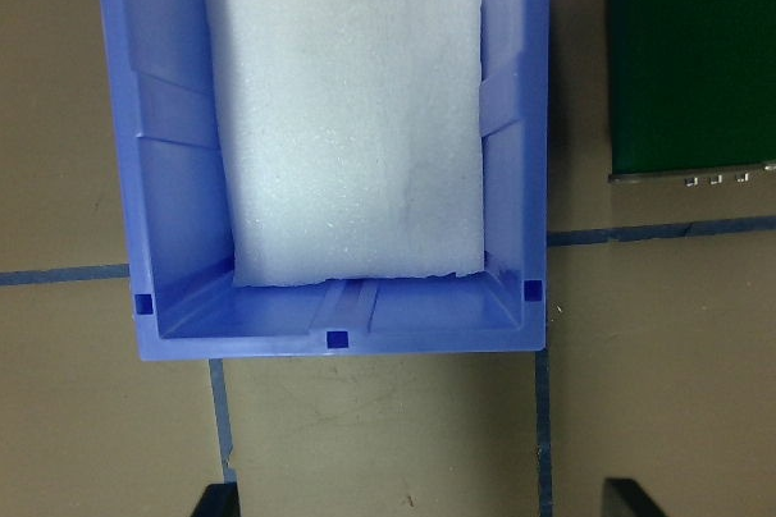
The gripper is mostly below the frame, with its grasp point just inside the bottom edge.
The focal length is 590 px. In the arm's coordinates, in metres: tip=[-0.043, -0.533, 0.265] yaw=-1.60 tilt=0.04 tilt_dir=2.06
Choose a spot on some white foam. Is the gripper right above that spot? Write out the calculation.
White foam: at (347, 72)
Spot straight below the gripper: (403, 311)
Gap right in the picture ≈ -0.034 m
Gap up in the picture ≈ 0.159 m
Picture right, in the arm's axes = (cos(yaw), sin(yaw)) = (cos(-1.60), sin(-1.60)) = (-0.029, -1.000)
Picture up, in the arm's axes = (-sin(yaw), cos(yaw)) = (1.000, -0.029)
Move = gap right × picture right + gap up × picture up = -0.034 × (-0.029, -1.000) + 0.159 × (1.000, -0.029) = (0.160, 0.029) m
Target = tip + move = (-0.043, -0.533) + (0.160, 0.029) = (0.117, -0.504) m
Length of the move = √(0.160² + 0.029²) = 0.163 m
Lined up (within 0.02 m)? 0.163 ≥ 0.02, so no
